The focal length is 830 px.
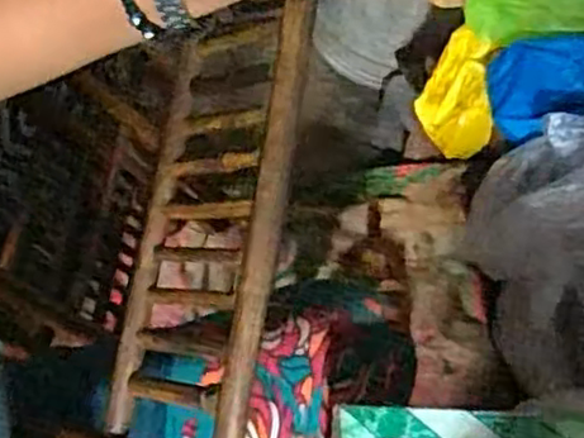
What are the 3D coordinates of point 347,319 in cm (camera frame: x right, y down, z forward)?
(3.8, 6.8, 58.0)

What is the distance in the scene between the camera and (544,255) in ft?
2.199

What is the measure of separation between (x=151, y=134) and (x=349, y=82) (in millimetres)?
572

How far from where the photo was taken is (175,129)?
429 millimetres

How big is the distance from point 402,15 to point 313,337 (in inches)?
34.71

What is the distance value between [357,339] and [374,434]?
12.7 cm

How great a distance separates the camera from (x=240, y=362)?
0.366m

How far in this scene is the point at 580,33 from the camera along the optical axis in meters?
0.807

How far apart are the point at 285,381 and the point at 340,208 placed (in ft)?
2.005

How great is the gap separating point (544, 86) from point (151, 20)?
19.58 inches

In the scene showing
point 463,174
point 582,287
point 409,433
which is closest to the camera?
point 409,433

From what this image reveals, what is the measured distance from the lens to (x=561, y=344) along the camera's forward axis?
0.654 meters

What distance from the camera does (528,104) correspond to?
0.769m

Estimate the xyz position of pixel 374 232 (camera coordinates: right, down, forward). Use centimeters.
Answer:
(11.1, 1.6, 113.7)

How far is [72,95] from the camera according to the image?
929 mm

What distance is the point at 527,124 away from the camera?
77.0 centimetres

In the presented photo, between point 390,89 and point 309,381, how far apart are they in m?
0.914

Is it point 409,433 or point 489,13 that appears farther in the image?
point 489,13

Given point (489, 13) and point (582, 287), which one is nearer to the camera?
point (582, 287)

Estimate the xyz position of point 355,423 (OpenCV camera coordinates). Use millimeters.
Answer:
(33, 106, 449)

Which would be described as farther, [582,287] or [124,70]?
[124,70]

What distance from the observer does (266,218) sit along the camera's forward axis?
37.5 centimetres

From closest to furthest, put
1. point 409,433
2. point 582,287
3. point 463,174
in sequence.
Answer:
point 409,433 → point 582,287 → point 463,174
